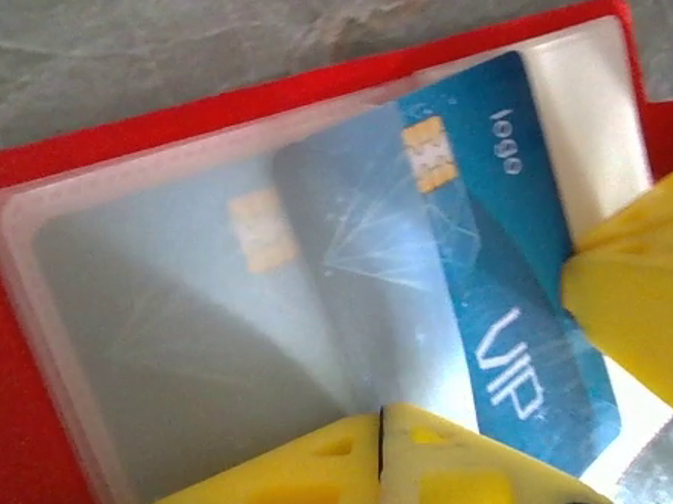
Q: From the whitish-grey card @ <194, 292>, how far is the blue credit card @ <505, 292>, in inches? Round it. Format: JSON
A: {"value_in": 2}
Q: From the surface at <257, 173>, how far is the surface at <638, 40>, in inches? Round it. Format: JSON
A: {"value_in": 5}
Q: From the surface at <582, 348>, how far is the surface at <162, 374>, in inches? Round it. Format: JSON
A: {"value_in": 3}
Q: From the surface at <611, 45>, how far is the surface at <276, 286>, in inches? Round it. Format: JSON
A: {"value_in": 4}
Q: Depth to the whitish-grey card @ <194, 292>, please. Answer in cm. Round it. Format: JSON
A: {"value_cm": 8}
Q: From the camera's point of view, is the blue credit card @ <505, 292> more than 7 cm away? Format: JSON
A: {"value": true}
